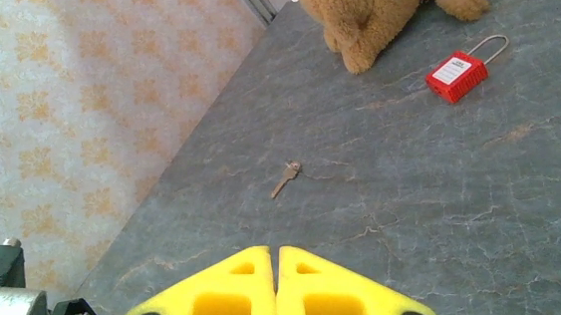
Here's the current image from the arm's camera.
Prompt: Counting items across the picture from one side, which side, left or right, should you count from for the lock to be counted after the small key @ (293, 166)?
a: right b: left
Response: b

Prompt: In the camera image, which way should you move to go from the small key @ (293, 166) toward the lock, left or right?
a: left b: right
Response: b

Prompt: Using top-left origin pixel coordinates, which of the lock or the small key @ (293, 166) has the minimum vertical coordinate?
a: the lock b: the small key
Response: a

